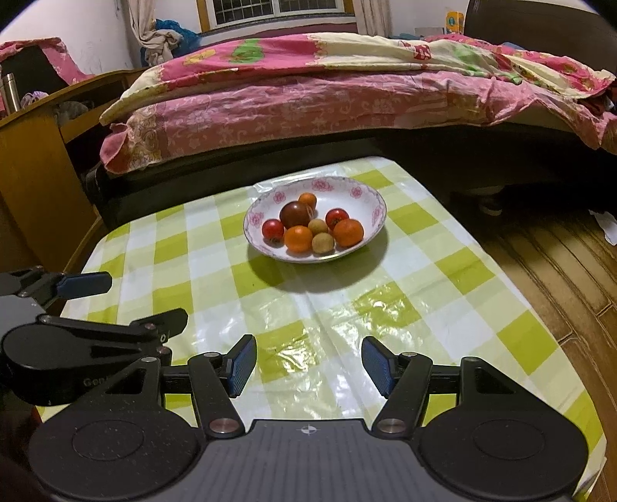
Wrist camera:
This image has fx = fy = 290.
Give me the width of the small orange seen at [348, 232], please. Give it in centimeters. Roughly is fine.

I'd estimate 3 cm.

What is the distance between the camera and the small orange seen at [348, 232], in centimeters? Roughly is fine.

Somewhere near 31 cm.

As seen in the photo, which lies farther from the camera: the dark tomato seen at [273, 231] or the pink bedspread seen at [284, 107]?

It would be the pink bedspread.

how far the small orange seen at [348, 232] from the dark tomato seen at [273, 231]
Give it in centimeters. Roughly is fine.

Approximately 9 cm.

